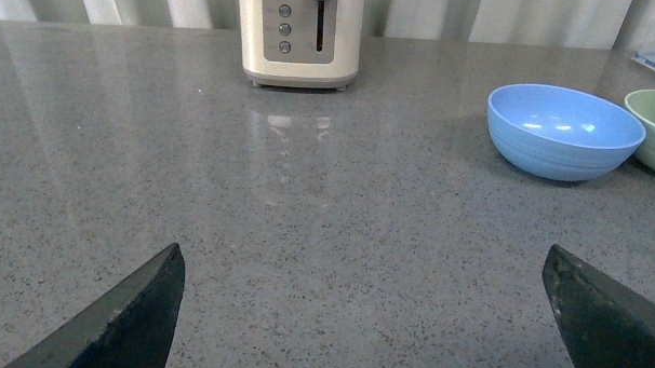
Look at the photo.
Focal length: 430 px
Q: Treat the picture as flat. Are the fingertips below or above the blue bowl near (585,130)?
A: The fingertips appear below the blue bowl near (585,130) in the picture.
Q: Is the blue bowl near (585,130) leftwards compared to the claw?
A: no
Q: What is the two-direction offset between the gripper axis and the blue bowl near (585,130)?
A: Shift 25.8 centimeters to the right and 11.1 centimeters down.
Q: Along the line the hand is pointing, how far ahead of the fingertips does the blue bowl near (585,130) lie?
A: 31.3 centimeters ahead.
